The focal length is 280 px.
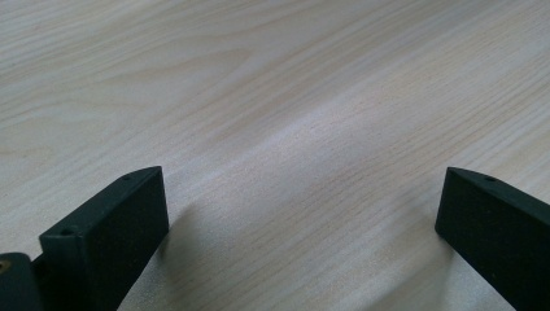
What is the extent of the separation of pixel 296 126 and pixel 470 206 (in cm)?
8.1

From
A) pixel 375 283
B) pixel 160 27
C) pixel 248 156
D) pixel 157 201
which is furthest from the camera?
pixel 160 27

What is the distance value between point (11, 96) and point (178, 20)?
0.103 metres

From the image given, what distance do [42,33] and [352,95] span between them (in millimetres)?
196

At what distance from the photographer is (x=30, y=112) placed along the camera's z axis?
148mm

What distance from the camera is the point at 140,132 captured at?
140 millimetres

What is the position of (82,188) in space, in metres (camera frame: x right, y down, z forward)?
(-0.087, 0.015, 0.126)

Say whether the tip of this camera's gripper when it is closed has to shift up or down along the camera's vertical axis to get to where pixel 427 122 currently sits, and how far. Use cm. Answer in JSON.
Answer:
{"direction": "up", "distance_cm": 2.4}

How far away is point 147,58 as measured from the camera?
0.164 metres

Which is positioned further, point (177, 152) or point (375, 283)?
point (177, 152)

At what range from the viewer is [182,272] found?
0.357ft

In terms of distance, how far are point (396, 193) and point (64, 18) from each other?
0.228 meters

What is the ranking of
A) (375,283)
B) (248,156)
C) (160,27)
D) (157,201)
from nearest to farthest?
1. (157,201)
2. (375,283)
3. (248,156)
4. (160,27)

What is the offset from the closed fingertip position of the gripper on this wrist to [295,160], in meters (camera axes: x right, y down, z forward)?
(0.000, -0.005, 0.017)

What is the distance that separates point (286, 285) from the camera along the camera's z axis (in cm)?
10.6

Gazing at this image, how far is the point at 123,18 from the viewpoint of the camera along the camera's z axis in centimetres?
18.3

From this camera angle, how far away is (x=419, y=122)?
0.457 feet

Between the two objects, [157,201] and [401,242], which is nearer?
[157,201]

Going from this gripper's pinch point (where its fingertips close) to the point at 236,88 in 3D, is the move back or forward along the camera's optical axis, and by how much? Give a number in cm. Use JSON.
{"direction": "forward", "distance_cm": 3.8}

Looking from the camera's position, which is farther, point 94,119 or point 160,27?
point 160,27

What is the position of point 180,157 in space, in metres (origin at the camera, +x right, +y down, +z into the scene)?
(-0.045, 0.001, 0.133)

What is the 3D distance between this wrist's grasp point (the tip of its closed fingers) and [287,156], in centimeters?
2.0

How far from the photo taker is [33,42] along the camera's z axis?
0.174 metres

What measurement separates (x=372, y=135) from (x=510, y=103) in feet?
0.252

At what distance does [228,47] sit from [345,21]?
0.076 metres

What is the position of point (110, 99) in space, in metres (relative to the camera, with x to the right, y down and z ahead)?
(-0.088, -0.030, 0.150)

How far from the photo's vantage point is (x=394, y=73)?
0.155m
